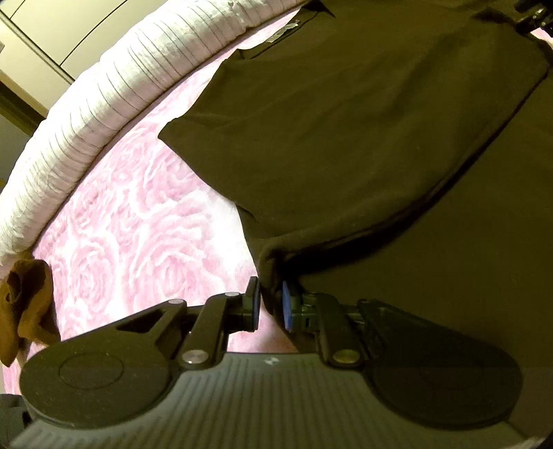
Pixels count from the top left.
is pixel (x=464, y=286) closer than 6 centimeters to the camera
Yes or no?
=> no
Does pixel (x=156, y=105) sit beyond the 58 centimeters mark from the camera? Yes or no?
=> no
Could you figure out which of pixel (x=207, y=432) and pixel (x=300, y=64) is farther away?
=> pixel (x=300, y=64)
Please report the distance between the lens and pixel (x=221, y=103).
=> 25.8 centimeters
Give me the range from the camera to pixel (x=224, y=69).
=> 27.4 centimeters
How far does pixel (x=328, y=87) lie from the point of view of this shot?
=> 20.4 centimeters
